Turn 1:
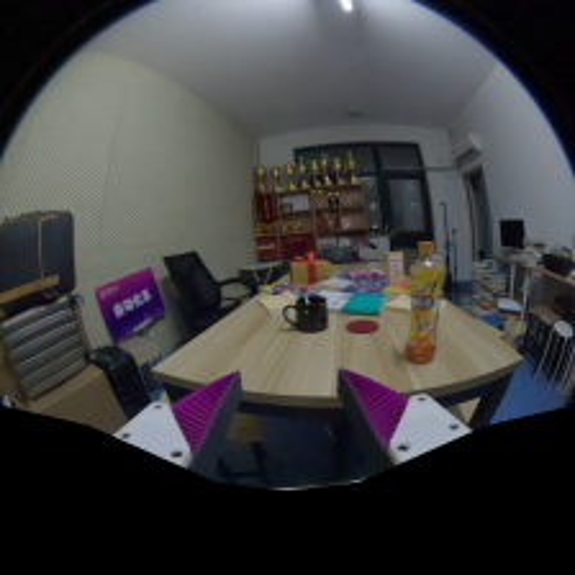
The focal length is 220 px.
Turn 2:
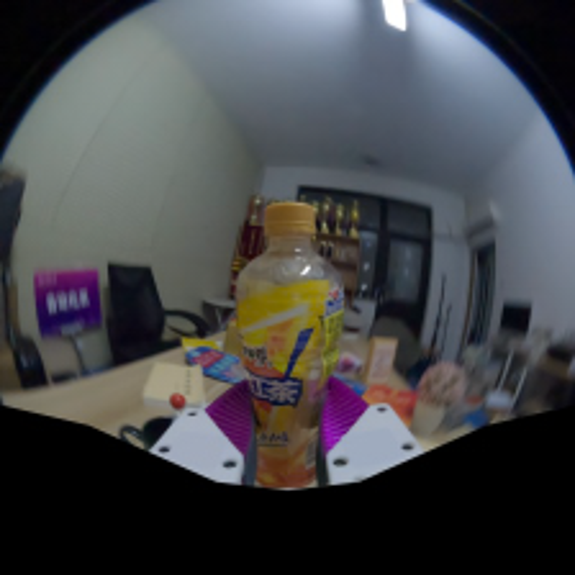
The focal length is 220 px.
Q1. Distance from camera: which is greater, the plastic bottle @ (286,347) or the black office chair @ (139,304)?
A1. the black office chair

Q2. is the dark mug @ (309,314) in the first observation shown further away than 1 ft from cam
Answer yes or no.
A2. yes

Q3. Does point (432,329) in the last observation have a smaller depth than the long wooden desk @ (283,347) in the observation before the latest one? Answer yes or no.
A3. no

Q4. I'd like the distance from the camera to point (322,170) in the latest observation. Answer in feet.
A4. 11.2 ft

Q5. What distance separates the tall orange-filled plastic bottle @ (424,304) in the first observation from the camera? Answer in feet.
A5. 1.1 ft

